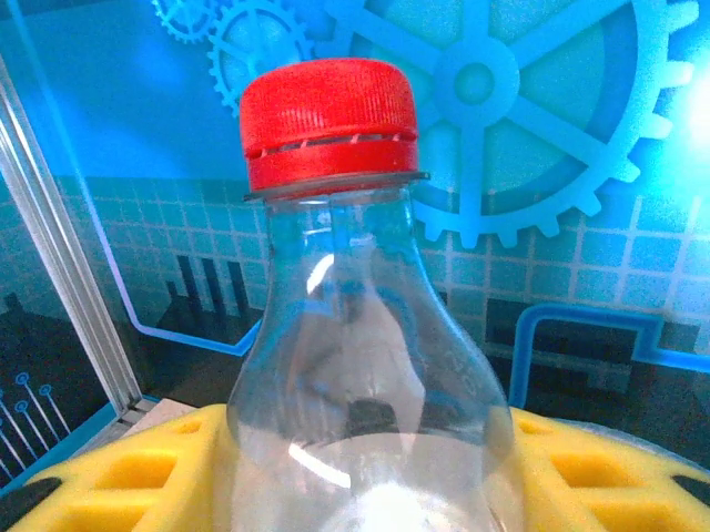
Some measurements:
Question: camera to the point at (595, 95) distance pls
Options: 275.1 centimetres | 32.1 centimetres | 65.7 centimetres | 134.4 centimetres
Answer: 32.1 centimetres

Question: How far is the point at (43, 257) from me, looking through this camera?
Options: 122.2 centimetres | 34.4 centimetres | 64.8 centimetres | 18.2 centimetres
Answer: 64.8 centimetres

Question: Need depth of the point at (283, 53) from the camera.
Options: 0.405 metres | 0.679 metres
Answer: 0.405 metres

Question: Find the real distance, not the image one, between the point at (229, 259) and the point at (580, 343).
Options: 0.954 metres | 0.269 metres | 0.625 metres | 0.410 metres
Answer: 0.410 metres

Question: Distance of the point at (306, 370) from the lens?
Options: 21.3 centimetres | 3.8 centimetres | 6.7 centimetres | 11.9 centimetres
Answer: 6.7 centimetres

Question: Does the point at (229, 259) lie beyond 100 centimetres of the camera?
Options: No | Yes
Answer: No

